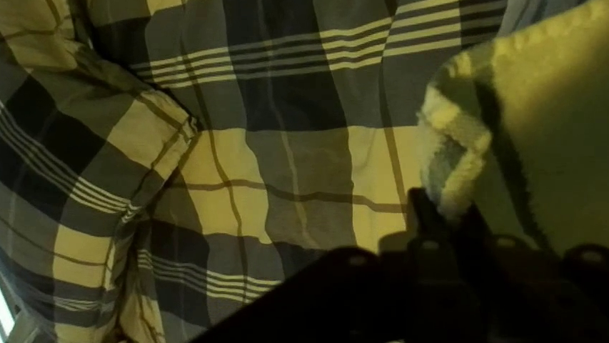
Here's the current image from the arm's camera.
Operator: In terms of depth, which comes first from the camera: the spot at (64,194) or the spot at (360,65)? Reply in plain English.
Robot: Should be the spot at (360,65).
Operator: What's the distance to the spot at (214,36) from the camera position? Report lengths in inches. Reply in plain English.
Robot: 22.3 in from the camera.
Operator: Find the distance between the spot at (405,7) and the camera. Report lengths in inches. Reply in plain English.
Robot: 15.3 in.
